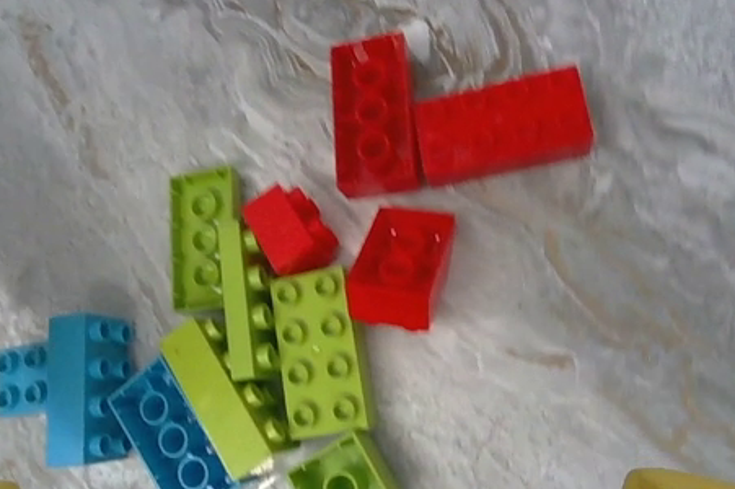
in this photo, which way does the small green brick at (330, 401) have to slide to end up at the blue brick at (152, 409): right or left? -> left
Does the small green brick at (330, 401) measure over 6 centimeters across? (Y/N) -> N
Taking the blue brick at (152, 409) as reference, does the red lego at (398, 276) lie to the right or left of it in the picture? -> right
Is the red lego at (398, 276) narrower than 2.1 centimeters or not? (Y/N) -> N
